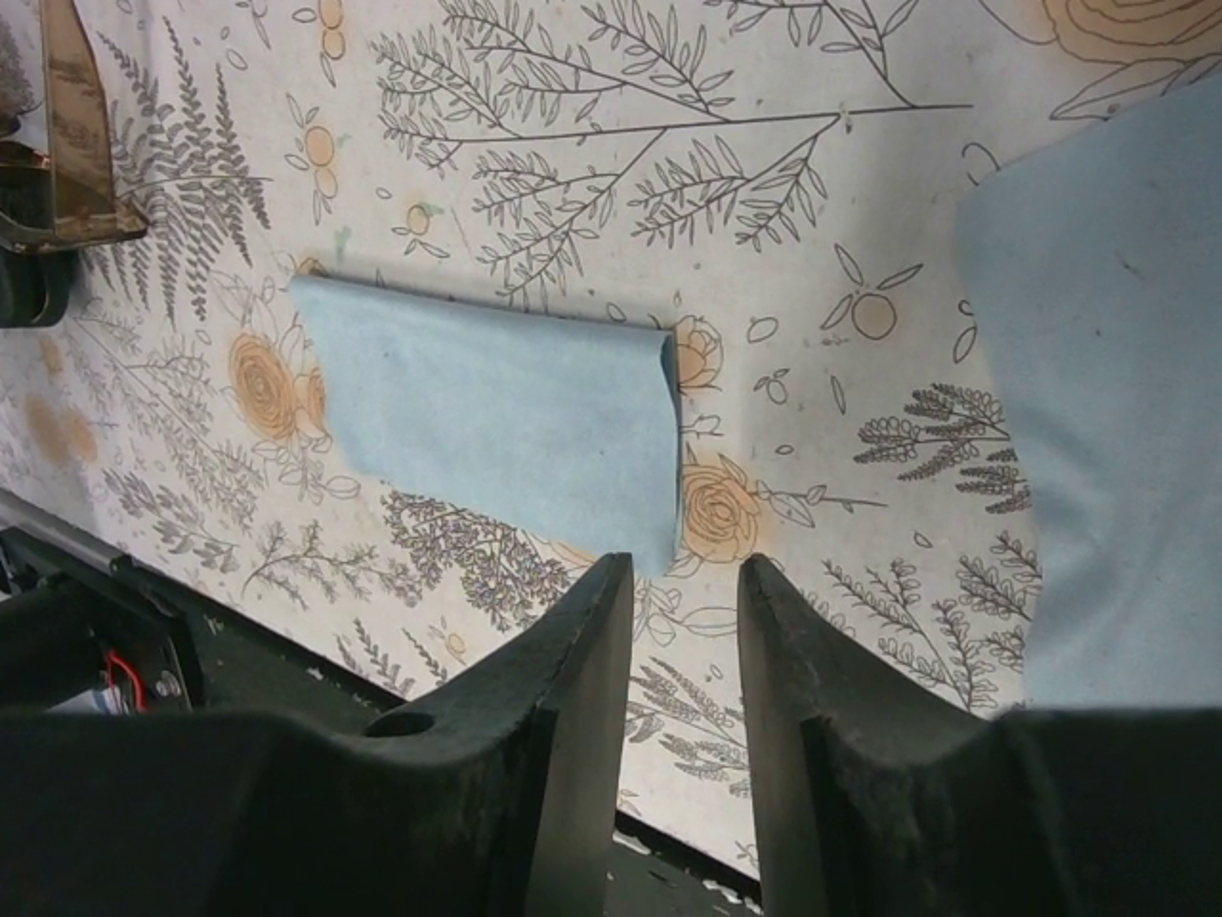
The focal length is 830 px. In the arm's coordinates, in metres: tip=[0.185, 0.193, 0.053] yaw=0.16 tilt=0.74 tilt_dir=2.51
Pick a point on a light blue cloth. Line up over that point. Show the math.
Light blue cloth: pixel (503, 409)
Spot straight below the gripper: (803, 481)
Error right in the image ~ -0.090 m
Error up in the image ~ 0.003 m
Image right, in the arm's axes = (cos(yaw), sin(yaw)) = (cos(0.16), sin(0.16)) = (0.987, 0.159)
Image up, in the arm's axes = (-sin(yaw), cos(yaw)) = (-0.159, 0.987)
Move = error right * image right + error up * image up = -0.090 * (0.987, 0.159) + 0.003 * (-0.159, 0.987) = (-0.089, -0.011) m
Target = tip + move = (0.185, 0.193) + (-0.089, -0.011) = (0.096, 0.182) m
Length of the move = sqrt((-0.089)**2 + (-0.011)**2) = 0.090 m
Lined up already (within 0.02 m)? 0.090 >= 0.02, so no
